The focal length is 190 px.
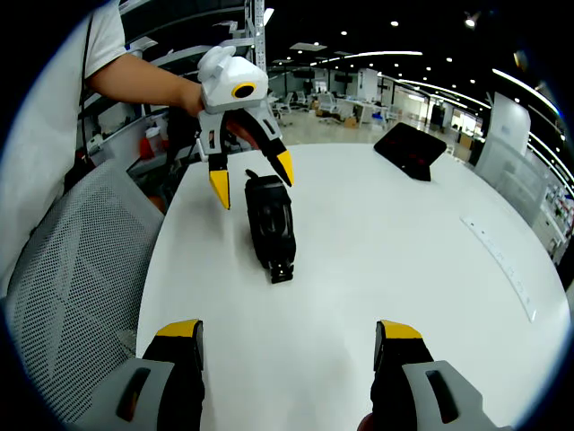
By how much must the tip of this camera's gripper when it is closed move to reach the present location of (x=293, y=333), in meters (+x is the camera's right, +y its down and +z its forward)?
(0.000, 0.036, 0.032)

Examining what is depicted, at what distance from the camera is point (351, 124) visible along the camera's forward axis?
3406 millimetres

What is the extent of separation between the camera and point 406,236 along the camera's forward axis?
0.243 metres

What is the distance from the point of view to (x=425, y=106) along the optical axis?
3529 millimetres

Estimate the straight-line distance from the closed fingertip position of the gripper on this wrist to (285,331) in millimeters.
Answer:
49

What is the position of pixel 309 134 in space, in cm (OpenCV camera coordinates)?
(34.0, -158.8, 291.2)

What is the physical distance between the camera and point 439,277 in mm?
187

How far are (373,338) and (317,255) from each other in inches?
4.59

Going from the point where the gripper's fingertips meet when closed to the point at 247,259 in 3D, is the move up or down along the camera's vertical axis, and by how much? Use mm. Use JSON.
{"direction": "up", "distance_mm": 24}

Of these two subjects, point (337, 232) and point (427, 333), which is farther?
point (337, 232)

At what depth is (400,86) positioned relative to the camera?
3.541 metres

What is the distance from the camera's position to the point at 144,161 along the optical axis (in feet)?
2.812

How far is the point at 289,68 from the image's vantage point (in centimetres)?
392.2

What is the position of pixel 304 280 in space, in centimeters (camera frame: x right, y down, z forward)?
(1.6, 5.7, 20.1)

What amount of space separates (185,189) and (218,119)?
0.227m

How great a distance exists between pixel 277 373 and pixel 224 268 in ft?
0.438

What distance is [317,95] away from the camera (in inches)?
157.61

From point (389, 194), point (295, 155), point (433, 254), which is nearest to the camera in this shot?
point (433, 254)

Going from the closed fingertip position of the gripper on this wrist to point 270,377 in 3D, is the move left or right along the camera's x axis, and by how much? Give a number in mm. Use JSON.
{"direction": "left", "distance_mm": 21}

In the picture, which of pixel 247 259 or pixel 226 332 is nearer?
pixel 226 332

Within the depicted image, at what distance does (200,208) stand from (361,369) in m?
0.331

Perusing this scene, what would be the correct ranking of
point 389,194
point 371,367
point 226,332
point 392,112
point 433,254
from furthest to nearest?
point 392,112, point 389,194, point 433,254, point 226,332, point 371,367

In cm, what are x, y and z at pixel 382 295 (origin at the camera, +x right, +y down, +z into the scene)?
(10.1, 7.3, 18.0)

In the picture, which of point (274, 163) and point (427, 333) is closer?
point (427, 333)

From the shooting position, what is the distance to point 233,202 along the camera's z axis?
31.7cm

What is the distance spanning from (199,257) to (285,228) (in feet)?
0.414

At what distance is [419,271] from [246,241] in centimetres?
23.2
